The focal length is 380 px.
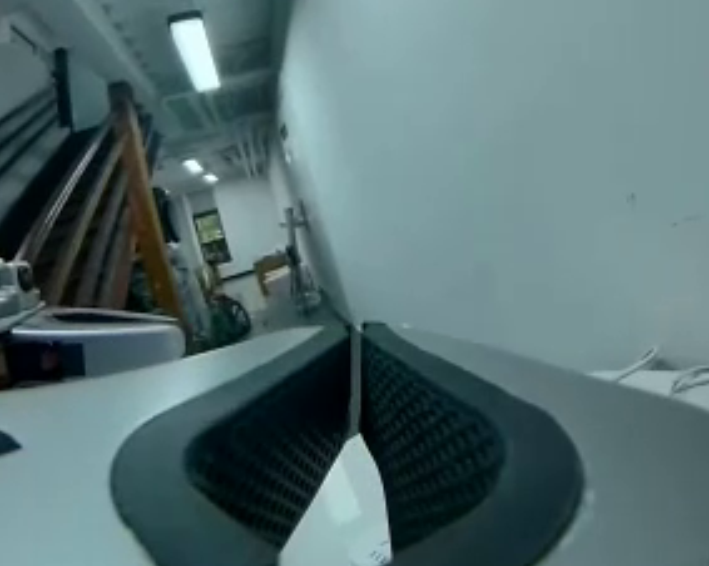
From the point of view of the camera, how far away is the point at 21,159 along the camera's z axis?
2890 millimetres

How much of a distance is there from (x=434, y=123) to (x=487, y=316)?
0.506m

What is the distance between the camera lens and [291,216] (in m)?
3.732

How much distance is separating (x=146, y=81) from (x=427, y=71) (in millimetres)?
2906

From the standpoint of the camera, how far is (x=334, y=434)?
0.111m

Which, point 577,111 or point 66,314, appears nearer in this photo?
point 66,314

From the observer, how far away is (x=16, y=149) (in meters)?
2.840

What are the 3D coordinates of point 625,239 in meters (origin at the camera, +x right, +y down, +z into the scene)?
(0.380, -0.037, 0.474)

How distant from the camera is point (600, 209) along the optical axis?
495 mm

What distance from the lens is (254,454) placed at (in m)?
0.081

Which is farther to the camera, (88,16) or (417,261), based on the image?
(88,16)

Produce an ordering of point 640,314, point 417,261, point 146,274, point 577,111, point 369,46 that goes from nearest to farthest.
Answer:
point 577,111
point 640,314
point 369,46
point 417,261
point 146,274

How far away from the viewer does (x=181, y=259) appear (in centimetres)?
318.3

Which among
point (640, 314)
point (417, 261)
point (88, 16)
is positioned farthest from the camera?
point (88, 16)

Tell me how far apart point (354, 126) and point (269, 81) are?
7.364 ft

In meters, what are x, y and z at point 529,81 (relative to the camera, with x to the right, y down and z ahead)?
(0.284, -0.300, 0.502)

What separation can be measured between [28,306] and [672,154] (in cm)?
62.3

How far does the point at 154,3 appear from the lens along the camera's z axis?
1748 mm

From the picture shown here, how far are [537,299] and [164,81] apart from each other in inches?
140.08

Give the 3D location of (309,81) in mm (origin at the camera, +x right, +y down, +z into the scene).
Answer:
(-259, -1091, 1865)

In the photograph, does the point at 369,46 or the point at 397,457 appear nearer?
the point at 397,457

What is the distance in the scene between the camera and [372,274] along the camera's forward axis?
197.3 cm

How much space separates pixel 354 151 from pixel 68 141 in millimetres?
4111
